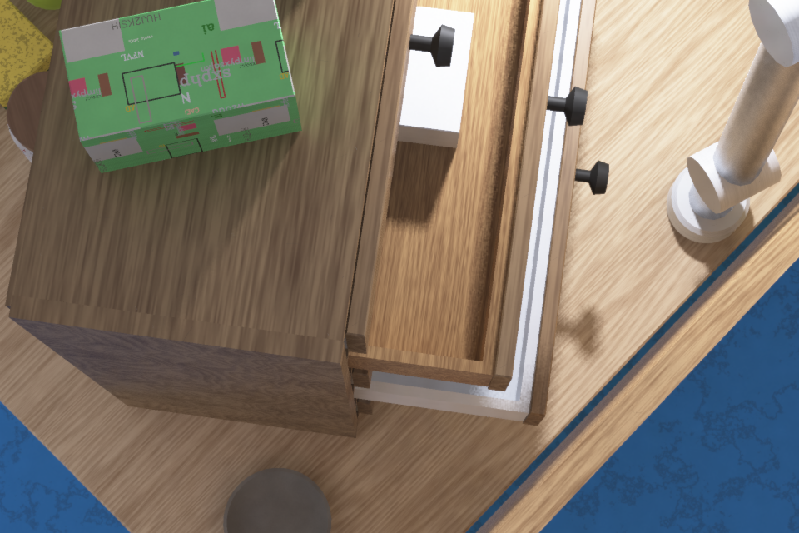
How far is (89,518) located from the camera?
2.276 meters

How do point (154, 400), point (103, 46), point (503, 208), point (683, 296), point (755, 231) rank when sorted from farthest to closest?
point (755, 231) > point (683, 296) > point (154, 400) > point (503, 208) > point (103, 46)

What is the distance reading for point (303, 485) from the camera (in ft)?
4.802

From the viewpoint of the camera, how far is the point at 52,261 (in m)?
1.030

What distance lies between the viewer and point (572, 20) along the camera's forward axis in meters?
1.380

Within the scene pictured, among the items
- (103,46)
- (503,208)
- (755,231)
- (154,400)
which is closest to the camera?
(103,46)

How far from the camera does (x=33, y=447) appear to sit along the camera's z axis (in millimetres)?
2293

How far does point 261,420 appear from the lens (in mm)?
1450

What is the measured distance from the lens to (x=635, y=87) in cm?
154.5

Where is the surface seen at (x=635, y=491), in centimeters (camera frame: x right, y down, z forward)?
(31.2, 29.7, 228.6)

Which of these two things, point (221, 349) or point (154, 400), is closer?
point (221, 349)

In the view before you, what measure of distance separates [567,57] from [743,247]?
104.0 cm

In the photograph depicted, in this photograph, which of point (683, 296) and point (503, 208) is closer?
point (503, 208)

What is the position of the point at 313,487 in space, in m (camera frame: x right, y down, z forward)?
(-0.073, 0.186, 1.458)

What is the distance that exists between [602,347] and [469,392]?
0.170m

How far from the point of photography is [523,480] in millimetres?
2288

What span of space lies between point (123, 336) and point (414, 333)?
24.5 cm

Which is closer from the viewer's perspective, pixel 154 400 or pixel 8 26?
pixel 154 400

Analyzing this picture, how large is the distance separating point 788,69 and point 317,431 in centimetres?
54.3

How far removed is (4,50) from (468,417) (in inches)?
20.35

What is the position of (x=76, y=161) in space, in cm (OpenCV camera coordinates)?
(-19.4, -6.3, 104.2)

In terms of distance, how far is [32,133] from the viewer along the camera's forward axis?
4.652 ft

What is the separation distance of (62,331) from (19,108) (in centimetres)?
41.8
